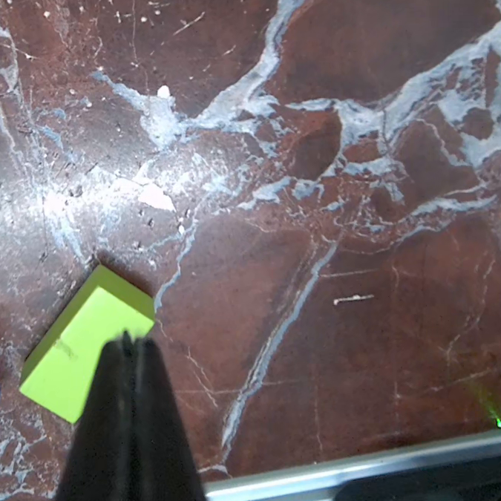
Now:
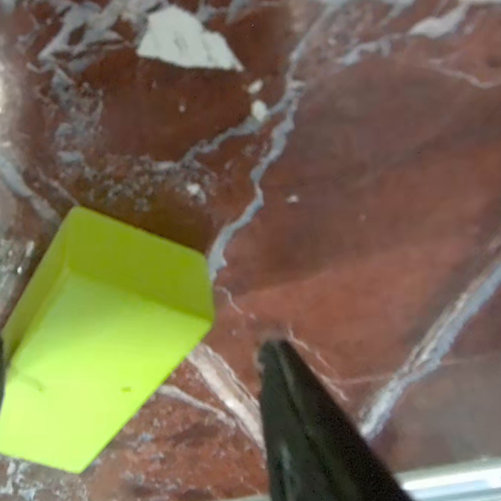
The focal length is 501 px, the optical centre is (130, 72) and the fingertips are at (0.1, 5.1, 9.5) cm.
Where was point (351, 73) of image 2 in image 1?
[216, 219]
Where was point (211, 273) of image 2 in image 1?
[155, 310]
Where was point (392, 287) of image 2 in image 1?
[236, 329]
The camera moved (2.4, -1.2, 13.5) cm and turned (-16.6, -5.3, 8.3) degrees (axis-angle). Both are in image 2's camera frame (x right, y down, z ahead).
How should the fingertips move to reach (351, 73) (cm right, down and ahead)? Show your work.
In image 1: (216, 219)
Lens distortion: small
Corrected for the turn = (216, 219) rotated by (16.6, 5.3, -8.3) degrees = (270, 55)
Shift in x = 270 - 351 = -81 px
Pixels from centre = 270 - 130 = 140 px
Depth = (focal length × move right - pixels from centre × move ahead) / shift = (501 × 2.4 - 140 × 13.5) / (-81) = (1202.4 - 1890) / (-81) = -687.6 / (-81) = 8.5 cm
Right of the camera = (x - centre x) × depth / focal length = (351 - 130) × 8.5 / 501 = 3.7 cm
Down from the camera = (y - centre y) × depth / focal length = (73 - 72) × 8.5 / 501 = 0.0 cm
Offset = (right, down, depth) - fingertips = (3.7, 0.0, 8.5) - (0.1, 5.1, 9.5) = (3.6, -5.1, -1.0) cm
Would the fingertips close on that exact spot? no
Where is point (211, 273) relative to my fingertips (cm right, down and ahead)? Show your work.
In image 1: (155, 310)
Lens distortion: small, but non-square pixels can throw off triangulation
Depth ≈ 10.5 cm
Right of the camera ≈ 1.7 cm
Down from the camera ≈ 3.9 cm
Offset = (right, down, depth) - fingertips = (1.7, 3.9, 10.5) - (0.1, 5.1, 9.5) = (1.6, -1.2, 1.0) cm
Would the fingertips close on that exact spot? maybe
